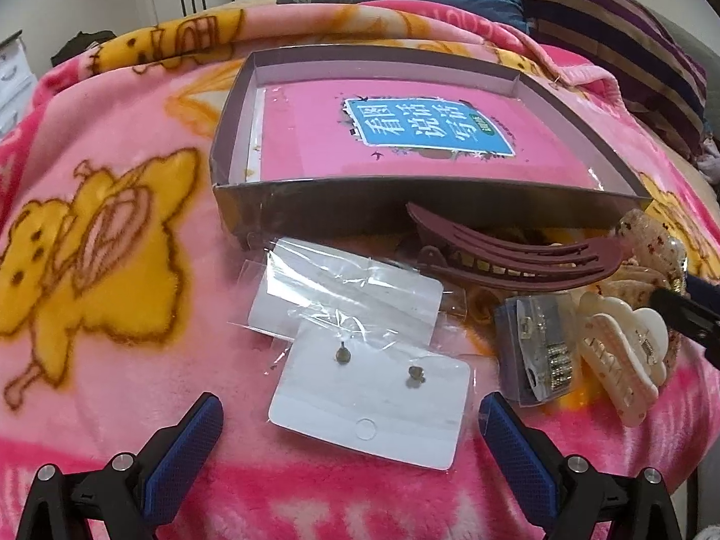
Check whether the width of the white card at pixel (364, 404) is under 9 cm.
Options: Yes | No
Yes
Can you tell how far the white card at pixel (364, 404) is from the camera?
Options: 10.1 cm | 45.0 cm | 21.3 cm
10.1 cm
